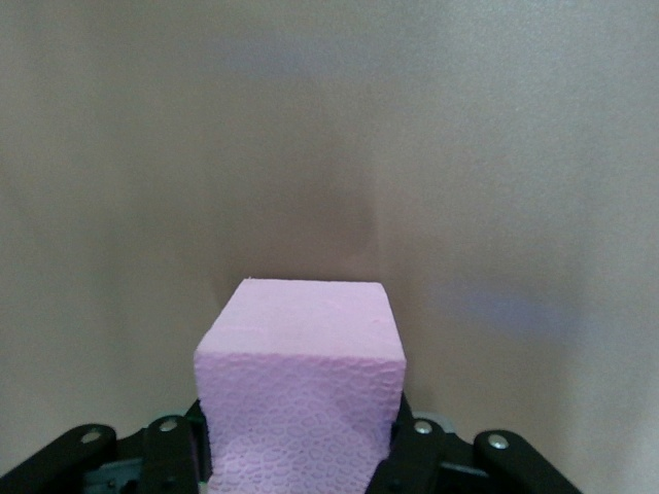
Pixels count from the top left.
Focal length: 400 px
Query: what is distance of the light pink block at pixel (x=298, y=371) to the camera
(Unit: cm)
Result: ~11.2 cm
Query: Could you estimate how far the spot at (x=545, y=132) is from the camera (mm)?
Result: ~146 mm
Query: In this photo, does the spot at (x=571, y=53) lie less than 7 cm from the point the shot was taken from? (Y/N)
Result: N
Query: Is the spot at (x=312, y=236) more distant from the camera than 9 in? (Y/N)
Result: N
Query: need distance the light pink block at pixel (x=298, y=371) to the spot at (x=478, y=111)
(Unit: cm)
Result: ~11.3 cm
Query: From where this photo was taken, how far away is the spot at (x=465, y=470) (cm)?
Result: ~10.3 cm
